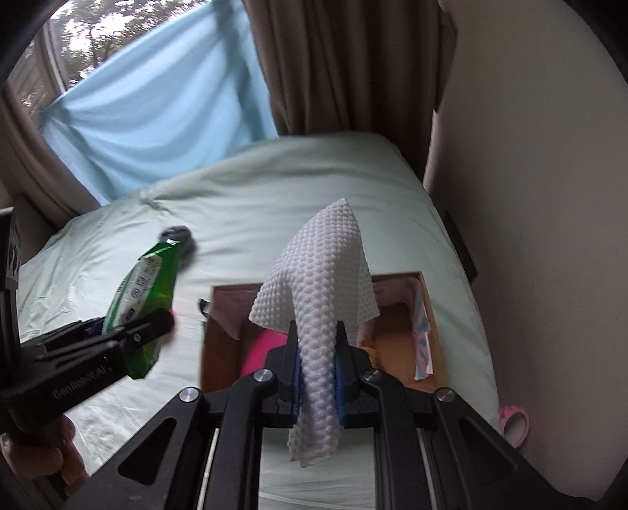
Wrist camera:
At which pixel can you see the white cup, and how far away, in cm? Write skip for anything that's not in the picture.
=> skip
closer to camera: the point at (426, 214) or the point at (292, 170)? Reply in plain English.
=> Should be the point at (426, 214).
Point to a white dimpled cloth, then give the depth in cm. Write skip for anything that's not in the picture.
=> (318, 283), 10.9 centimetres
Give a pixel on the box, and its distance along the optical axis in cm. Write skip for anything that's not in the picture.
=> (428, 315), 27.1 centimetres
From the viewpoint of this shot, is the point at (498, 303) under 100 centimetres away? True or false?
=> True
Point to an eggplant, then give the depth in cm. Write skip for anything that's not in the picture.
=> skip
